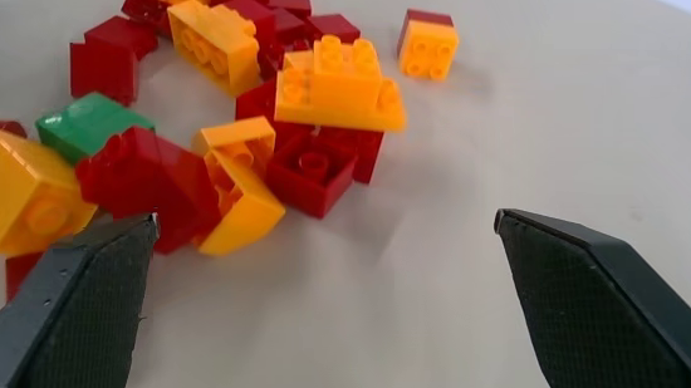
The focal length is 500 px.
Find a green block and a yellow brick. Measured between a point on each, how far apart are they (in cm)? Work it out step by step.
Green block: at (78, 131), depth ≈ 20.8 cm
Yellow brick: at (14, 191), depth ≈ 16.9 cm
Offset across the image ≈ 2.5 cm
Depth offset = 20.8 − 16.9 = 3.9 cm
Total distance = √(offset across the image² + depth offset²) = √(2.5² + 3.9²) = 4.6 cm
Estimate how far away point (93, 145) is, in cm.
20.3
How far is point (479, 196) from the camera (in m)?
0.25
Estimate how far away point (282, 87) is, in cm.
24.3
